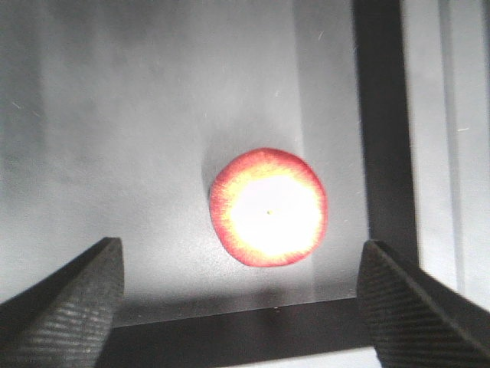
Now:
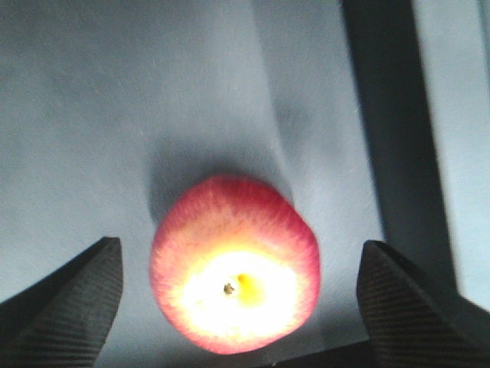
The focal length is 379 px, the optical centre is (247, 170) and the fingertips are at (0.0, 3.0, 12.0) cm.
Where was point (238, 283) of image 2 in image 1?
[276, 210]
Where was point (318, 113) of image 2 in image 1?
[332, 121]
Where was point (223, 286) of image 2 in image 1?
[266, 210]
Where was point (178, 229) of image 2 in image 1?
[240, 171]
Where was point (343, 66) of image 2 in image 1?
[352, 90]
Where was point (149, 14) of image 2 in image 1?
[225, 36]
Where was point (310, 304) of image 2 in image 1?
[320, 234]
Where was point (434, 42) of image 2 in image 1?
[415, 75]
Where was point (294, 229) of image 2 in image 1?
[315, 181]
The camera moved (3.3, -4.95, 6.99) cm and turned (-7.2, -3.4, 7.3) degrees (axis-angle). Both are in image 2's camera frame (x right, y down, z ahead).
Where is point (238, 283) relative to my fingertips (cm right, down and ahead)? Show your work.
In image 1: (276, 210)
Lens distortion: small
Without the rotation = (276, 210) rotated by (7.2, 3.4, -7.3) degrees = (300, 157)
Parallax in y = 157 - 283 = -126 px
Pixels from centre = 157 - 170 = -13 px
Depth = (focal length * move down - pixels from centre * move ahead) / parallax = (379 * (-4.95) - (-13) * 6.99) / (-126) = (-1876.05 - (-90.87)) / (-126) = -1785.18 / (-126) = 14.2 cm
Right of the camera = (x - centre x) * depth / focal length = (238 - 247) * 14.2 / 379 = -0.3 cm
Down from the camera = (y - centre y) * depth / focal length = (283 - 170) * 14.2 / 379 = 4.2 cm
From the fingertips = (right, down, depth) - fingertips = (-0.3, 4.2, 14.2) - (0.0, 3.0, 12.0) = (-0.3, 1.2, 2.2) cm
Is that point where the fingertips would close? no
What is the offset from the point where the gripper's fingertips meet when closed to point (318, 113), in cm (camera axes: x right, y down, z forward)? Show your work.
In image 1: (332, 121)
Lens distortion: small
Without the rotation = (332, 121) rotated by (7.2, 3.4, -7.3) degrees = (348, 58)
Parallax in y = 58 - 113 = -55 px
Pixels from centre = 58 - 170 = -112 px
Depth = (focal length * move down - pixels from centre * move ahead) / parallax = (379 * (-4.95) - (-112) * 6.99) / (-55) = (-1876.05 - (-782.88)) / (-55) = -1093.17 / (-55) = 19.9 cm
Right of the camera = (x - centre x) * depth / focal length = (318 - 247) * 19.9 / 379 = 3.7 cm
Down from the camera = (y - centre y) * depth / focal length = (113 - 170) * 19.9 / 379 = -3.0 cm
From the fingertips = (right, down, depth) - fingertips = (3.7, -3.0, 19.9) - (0.0, 3.0, 12.0) = (3.7, -6.0, 7.9) cm
Is that point where the fingertips would close? no
